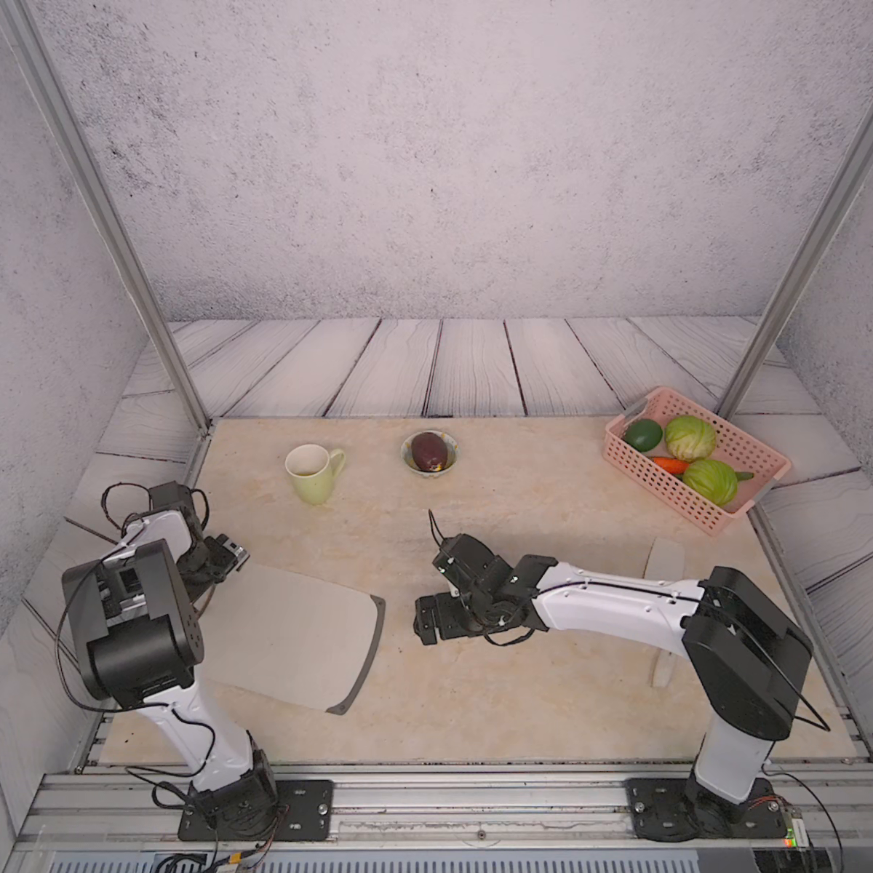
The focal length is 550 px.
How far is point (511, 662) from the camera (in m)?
0.88
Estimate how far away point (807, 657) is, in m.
0.50
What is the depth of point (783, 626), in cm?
49.7
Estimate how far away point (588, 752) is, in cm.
79.9
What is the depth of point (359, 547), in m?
1.02
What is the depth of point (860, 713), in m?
0.87
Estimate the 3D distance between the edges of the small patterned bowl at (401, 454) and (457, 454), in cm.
11.6
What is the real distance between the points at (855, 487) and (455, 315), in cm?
74.1
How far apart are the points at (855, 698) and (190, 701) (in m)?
0.99
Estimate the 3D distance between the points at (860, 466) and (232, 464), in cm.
114.6
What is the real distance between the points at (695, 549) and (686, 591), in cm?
56.7
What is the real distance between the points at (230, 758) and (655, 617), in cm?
48.7
